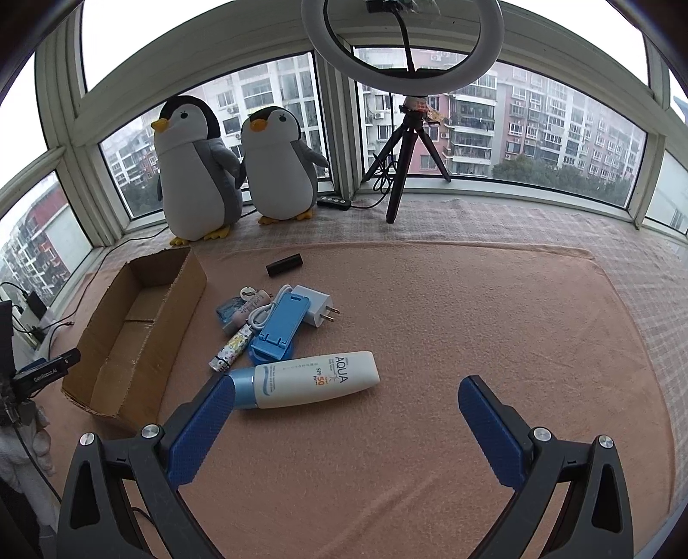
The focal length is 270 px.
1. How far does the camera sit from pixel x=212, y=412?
8.4 cm
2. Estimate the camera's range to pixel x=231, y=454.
20.4 cm
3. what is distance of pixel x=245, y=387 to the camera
22.2 cm
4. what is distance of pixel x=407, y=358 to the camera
26.1 cm
